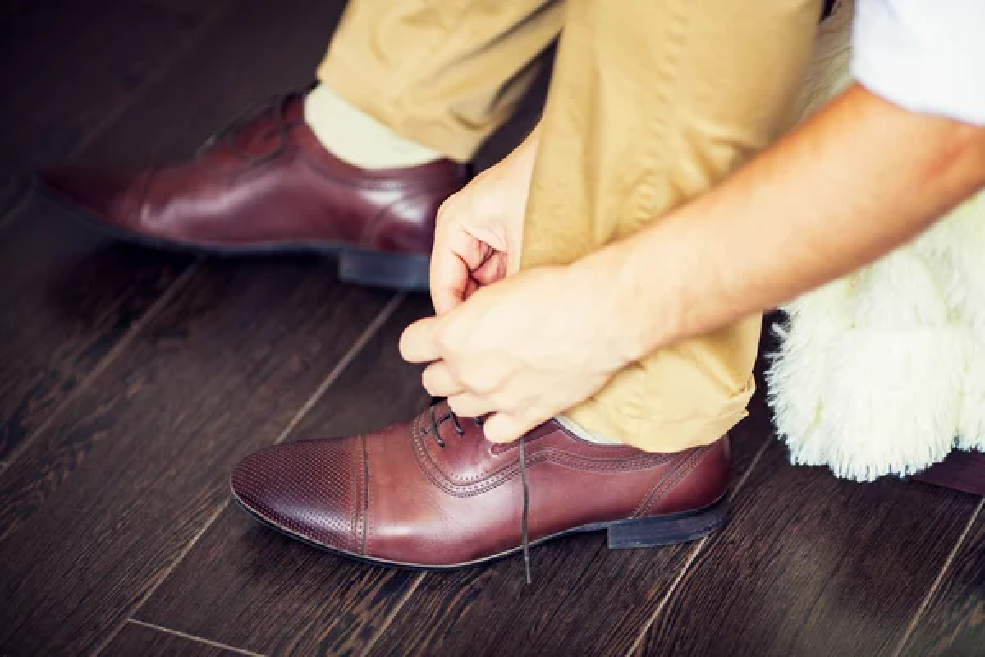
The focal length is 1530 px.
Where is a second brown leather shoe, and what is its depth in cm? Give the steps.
Position in the image: (478, 493)
Opposite edges: (237, 493), (724, 493)
Span in pixels = 724 − 237 = 487 px
Physical span ≈ 29.0 cm
Depth = focal length × physical span ÷ span in pixels = 1530 × 29.0 ÷ 487 = 91.1 cm
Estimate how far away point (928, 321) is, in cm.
86.0
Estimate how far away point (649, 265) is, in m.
0.730
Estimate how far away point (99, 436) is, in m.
1.032
